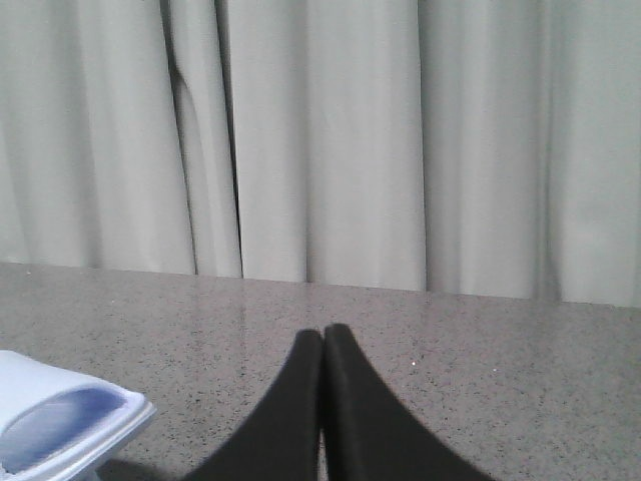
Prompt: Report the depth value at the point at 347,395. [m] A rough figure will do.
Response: 0.08 m or so.

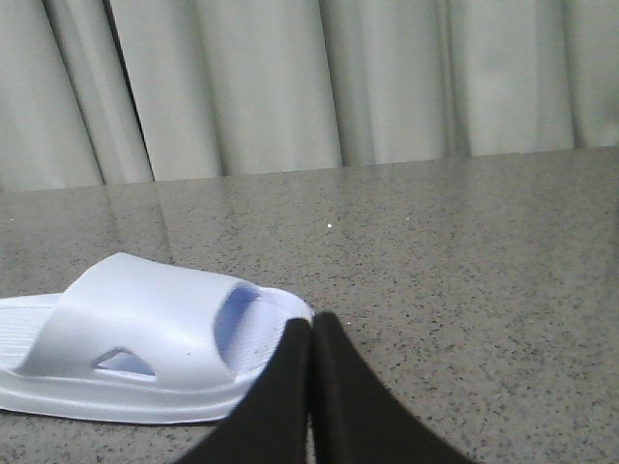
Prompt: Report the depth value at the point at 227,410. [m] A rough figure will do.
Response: 0.22 m or so.

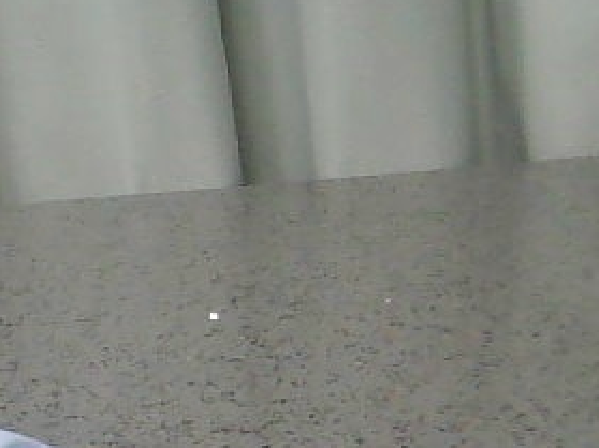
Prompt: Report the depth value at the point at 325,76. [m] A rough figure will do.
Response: 0.63 m or so.

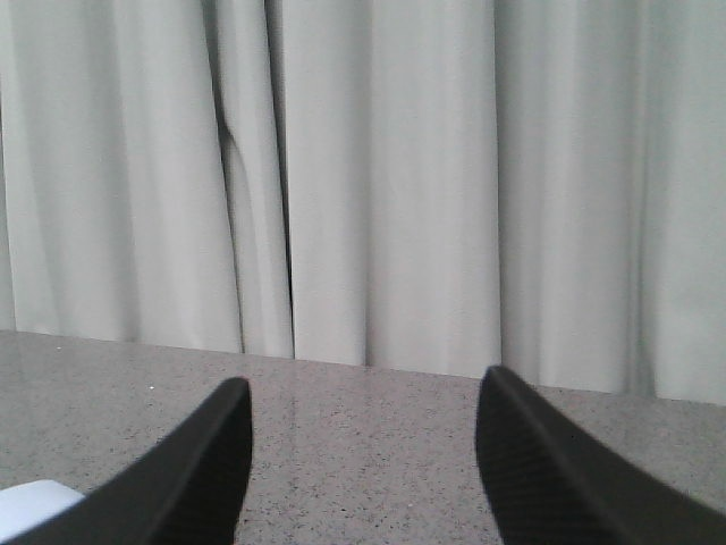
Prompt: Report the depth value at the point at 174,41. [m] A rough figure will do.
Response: 0.68 m or so.

